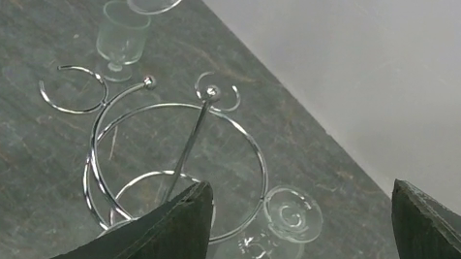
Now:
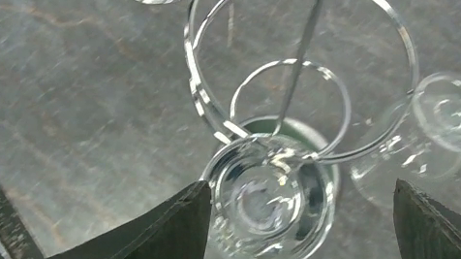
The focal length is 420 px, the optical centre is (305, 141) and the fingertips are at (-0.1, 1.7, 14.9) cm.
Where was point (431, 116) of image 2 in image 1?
[276, 217]
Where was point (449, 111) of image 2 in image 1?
[289, 213]
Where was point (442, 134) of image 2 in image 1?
[284, 230]
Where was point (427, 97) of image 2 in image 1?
[274, 203]
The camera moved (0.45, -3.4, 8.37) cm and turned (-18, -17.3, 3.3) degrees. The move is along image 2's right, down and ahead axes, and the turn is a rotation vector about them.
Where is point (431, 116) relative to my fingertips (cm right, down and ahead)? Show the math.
Same point in image 1: (276, 217)
Lens distortion: small
Corrected for the turn = (276, 217) rotated by (18, 17.3, -3.3) degrees = (406, 81)
Disparity in y = 81 - 116 = -35 px
Pixels from centre = 81 - 141 = -60 px
Depth = (focal length * move down - pixels from centre * move ahead) / disparity = (420 * (-3.4) - (-60) * 8.37) / (-35) = (-1428 - (-502.2)) / (-35) = -925.8 / (-35) = 26.5 cm
Right of the camera = (x - centre x) * depth / focal length = (431 - 305) * 26.5 / 420 = 8.0 cm
Down from the camera = (y - centre y) * depth / focal length = (116 - 141) * 26.5 / 420 = -1.6 cm
Offset = (right, down, depth) - fingertips = (8.0, -1.6, 26.5) - (-0.1, 1.7, 14.9) = (8.1, -3.3, 11.6) cm
Between the fingers? no
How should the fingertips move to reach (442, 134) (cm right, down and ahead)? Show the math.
Same point in image 1: (284, 230)
Lens distortion: small
Corrected for the turn = (284, 230) rotated by (18, 17.3, -3.3) degrees = (415, 94)
Disparity in y = 94 - 134 = -40 px
Pixels from centre = 94 - 141 = -47 px
Depth = (focal length * move down - pixels from centre * move ahead) / disparity = (420 * (-3.4) - (-47) * 8.37) / (-40) = (-1428 - (-393.39)) / (-40) = -1034.61 / (-40) = 25.9 cm
Right of the camera = (x - centre x) * depth / focal length = (442 - 305) * 25.9 / 420 = 8.4 cm
Down from the camera = (y - centre y) * depth / focal length = (134 - 141) * 25.9 / 420 = -0.4 cm
Offset = (right, down, depth) - fingertips = (8.4, -0.4, 25.9) - (-0.1, 1.7, 14.9) = (8.5, -2.1, 11.0) cm
Between the fingers? no
